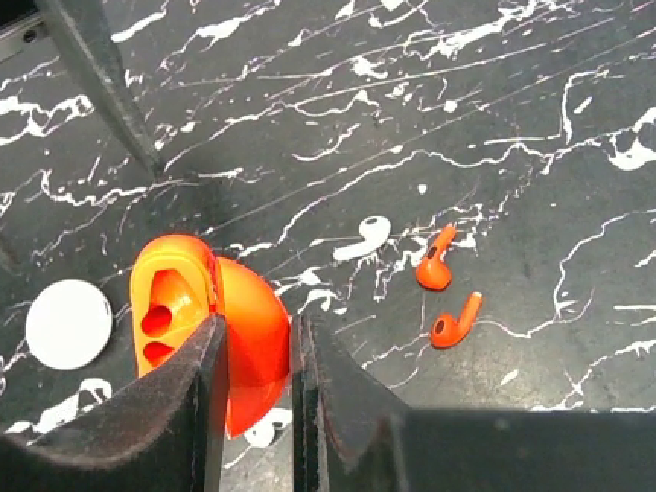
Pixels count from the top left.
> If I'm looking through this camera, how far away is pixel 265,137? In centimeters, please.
34.4 cm
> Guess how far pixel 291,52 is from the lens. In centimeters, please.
35.7 cm
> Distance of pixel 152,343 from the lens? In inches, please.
6.0 in
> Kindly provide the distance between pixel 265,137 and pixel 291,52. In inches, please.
2.2 in
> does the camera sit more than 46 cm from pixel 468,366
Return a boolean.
false
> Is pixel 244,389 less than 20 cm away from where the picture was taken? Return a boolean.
true
